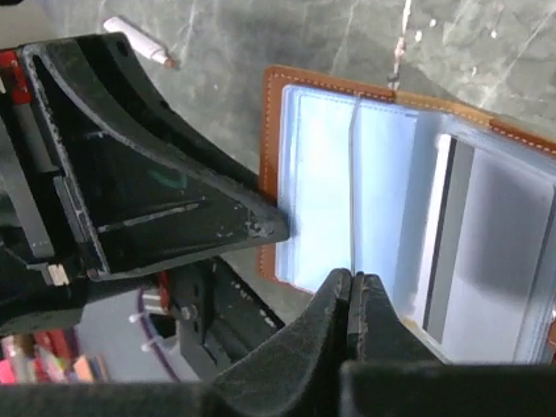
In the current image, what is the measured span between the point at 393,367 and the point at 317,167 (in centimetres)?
21.0

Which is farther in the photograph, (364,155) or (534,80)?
(364,155)

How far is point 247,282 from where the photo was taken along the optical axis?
39.0cm

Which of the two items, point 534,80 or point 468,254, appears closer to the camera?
point 534,80

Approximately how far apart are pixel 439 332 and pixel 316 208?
75 mm

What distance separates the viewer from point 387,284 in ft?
0.799

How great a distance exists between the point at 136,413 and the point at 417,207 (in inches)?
7.81

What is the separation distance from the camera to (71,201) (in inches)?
10.07

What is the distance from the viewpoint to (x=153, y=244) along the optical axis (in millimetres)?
270

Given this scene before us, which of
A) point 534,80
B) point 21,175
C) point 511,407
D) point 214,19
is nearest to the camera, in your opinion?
point 511,407

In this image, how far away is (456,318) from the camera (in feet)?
0.703

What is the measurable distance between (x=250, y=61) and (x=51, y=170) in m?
0.127

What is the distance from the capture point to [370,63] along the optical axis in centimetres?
24.6

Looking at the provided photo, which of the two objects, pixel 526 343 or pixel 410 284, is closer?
pixel 526 343

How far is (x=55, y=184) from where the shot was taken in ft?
0.844

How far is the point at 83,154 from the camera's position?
25.4 cm

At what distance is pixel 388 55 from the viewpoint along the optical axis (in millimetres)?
235

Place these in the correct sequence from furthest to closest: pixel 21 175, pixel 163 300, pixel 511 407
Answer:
pixel 163 300 → pixel 21 175 → pixel 511 407

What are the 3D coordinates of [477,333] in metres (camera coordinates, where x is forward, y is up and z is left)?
(0.205, -0.047, -0.075)

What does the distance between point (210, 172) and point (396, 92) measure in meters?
0.088

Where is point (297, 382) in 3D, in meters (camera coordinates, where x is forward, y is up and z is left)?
(0.077, -0.023, -0.003)

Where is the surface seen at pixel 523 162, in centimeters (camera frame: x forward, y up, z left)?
(17.4, 1.5, -7.9)
